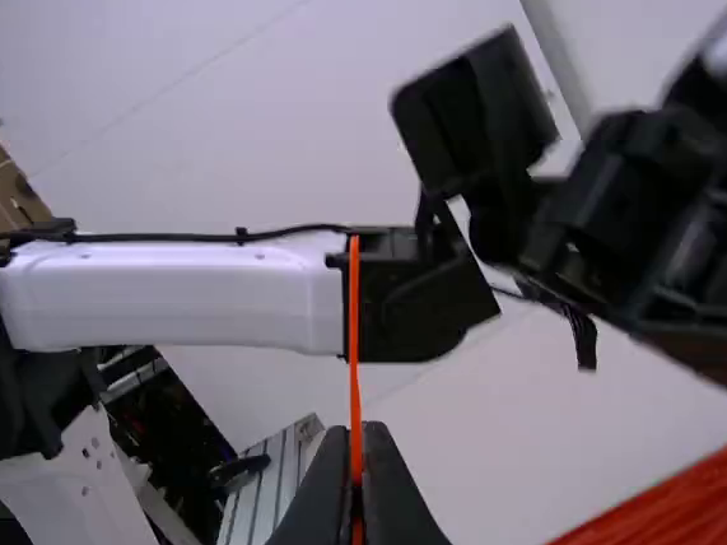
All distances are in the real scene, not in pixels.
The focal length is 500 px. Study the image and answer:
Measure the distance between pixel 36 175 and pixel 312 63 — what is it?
445 millimetres

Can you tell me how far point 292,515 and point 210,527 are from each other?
6.502 ft

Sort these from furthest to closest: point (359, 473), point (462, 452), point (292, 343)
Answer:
1. point (462, 452)
2. point (292, 343)
3. point (359, 473)

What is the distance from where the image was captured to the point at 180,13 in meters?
0.69

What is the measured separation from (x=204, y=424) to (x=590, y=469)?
5.103ft

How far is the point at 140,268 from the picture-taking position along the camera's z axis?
250 mm

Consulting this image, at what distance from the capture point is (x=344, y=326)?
0.810 feet

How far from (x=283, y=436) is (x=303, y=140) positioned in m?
0.49

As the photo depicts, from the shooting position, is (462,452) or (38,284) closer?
(38,284)

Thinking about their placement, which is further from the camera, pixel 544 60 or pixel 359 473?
pixel 544 60

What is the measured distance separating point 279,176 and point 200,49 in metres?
0.21

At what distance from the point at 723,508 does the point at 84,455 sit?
1.621 feet

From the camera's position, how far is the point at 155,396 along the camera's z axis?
1.77m

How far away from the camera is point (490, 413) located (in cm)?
68.5

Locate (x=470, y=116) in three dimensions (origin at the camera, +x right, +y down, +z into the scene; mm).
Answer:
(47, -69, 221)

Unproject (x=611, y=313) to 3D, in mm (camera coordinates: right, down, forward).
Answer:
(82, 14, 164)

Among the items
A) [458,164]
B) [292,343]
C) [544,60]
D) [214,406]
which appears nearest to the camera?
[458,164]

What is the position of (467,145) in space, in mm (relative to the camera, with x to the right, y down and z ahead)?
(47, -57, 226)

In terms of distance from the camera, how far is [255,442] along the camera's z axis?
878 millimetres

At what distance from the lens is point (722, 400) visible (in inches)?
20.22

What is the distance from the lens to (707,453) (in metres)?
0.47

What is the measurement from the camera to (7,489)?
0.29 metres

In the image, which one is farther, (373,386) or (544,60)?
(373,386)
